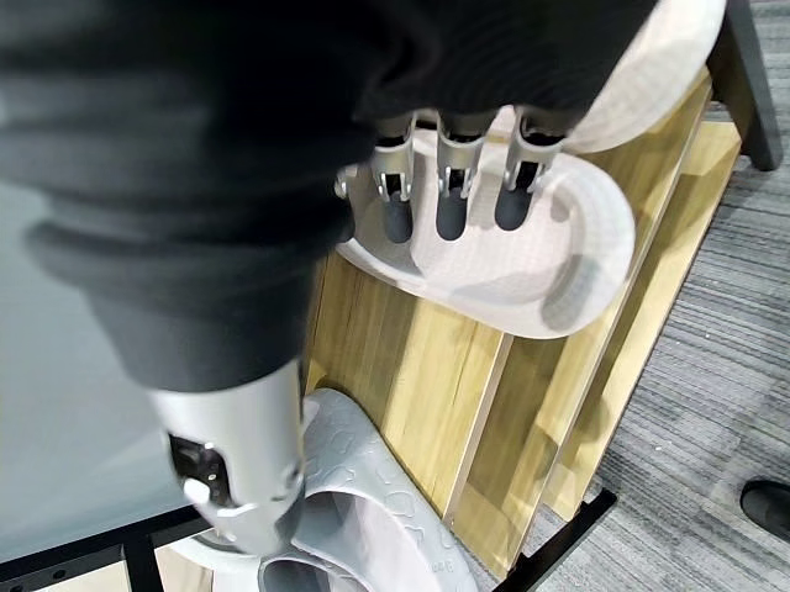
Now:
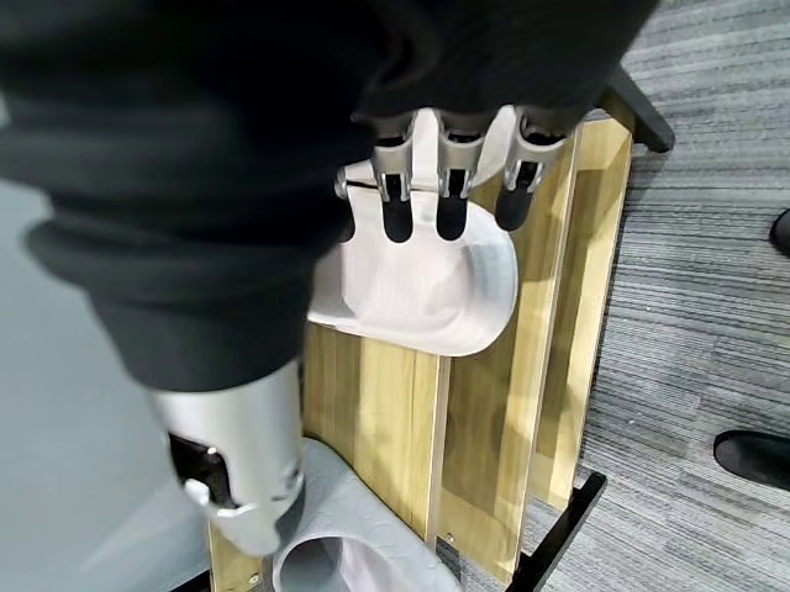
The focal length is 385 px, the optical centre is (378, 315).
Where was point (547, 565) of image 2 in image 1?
[544, 570]
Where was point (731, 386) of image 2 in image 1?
[777, 434]
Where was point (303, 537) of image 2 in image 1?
[320, 487]
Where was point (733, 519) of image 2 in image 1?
[743, 569]
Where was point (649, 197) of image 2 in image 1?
[738, 218]
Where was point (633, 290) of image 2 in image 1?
[695, 313]
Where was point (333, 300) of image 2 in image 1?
[402, 253]
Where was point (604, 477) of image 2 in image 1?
[615, 498]
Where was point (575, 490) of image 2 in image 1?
[584, 504]
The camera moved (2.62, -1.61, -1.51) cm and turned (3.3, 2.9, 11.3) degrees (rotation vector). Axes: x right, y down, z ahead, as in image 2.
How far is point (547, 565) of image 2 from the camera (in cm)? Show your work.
Match in image 1: (544, 570)
Lens distortion: small
With the camera's turn undone = (544, 570) rotated by (-3.3, -2.9, -11.3) degrees = (576, 560)
Disparity in x = 576 - 547 = 29 px
Pixels from centre = 576 - 378 = 198 px
Depth = (focal length * move right - pixels from centre * move ahead) / disparity = (385 * 2.62 - 198 * (-1.51)) / 29 = (1008.7 - (-298.98)) / 29 = 1307.68 / 29 = 45.1 cm
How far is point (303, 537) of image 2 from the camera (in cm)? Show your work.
Match in image 1: (320, 487)
Lens distortion: small
With the camera's turn undone = (320, 487) rotated by (-3.3, -2.9, -11.3) degrees = (337, 526)
Disparity in x = 337 - 303 = 34 px
Pixels from centre = 337 - 378 = -41 px
Depth = (focal length * move right - pixels from centre * move ahead) / disparity = (385 * 2.62 - (-41) * (-1.51)) / 34 = (1008.7 - 61.91) / 34 = 946.79 / 34 = 27.8 cm
